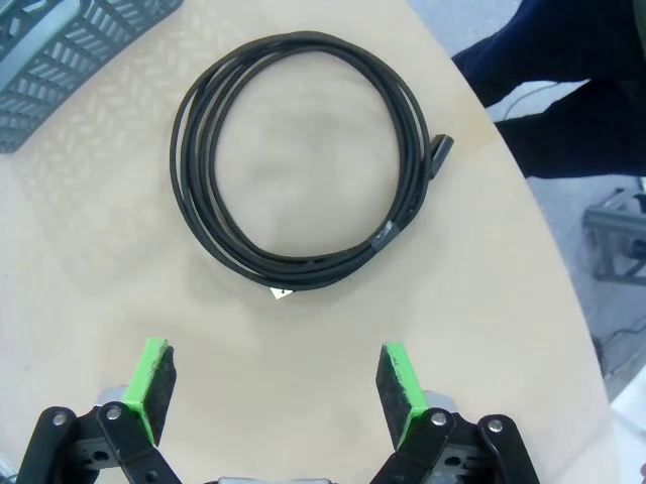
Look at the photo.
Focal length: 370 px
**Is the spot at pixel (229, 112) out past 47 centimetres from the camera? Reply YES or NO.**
NO

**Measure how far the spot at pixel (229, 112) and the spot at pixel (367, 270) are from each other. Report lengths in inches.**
5.7 inches

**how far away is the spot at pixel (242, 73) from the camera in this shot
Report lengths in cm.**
21.9 centimetres

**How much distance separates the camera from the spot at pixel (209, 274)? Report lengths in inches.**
9.6 inches

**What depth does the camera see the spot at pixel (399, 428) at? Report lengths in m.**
0.106 metres

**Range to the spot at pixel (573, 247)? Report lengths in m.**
1.185 metres

